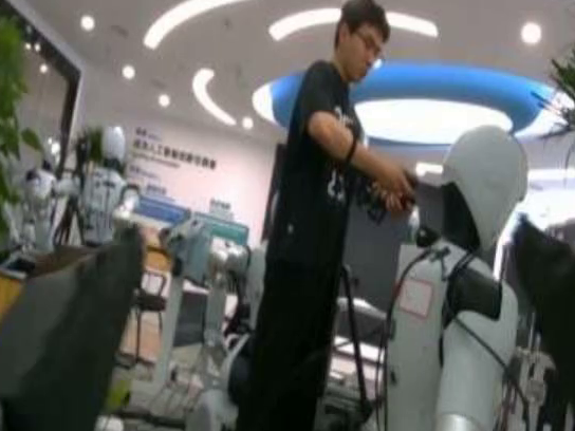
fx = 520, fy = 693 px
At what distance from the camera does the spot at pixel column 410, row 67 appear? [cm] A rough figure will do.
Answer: 537 centimetres or so.
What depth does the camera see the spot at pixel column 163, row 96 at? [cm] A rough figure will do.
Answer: Its depth is about 645 centimetres.
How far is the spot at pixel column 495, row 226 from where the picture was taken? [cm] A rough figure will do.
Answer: It's roughly 127 centimetres from the lens.
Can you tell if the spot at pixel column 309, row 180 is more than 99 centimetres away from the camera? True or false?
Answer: True
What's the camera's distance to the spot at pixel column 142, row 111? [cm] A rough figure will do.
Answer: Depth: 650 centimetres.
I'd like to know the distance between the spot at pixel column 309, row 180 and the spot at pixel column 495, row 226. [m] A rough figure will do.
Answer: They're about 0.96 metres apart.
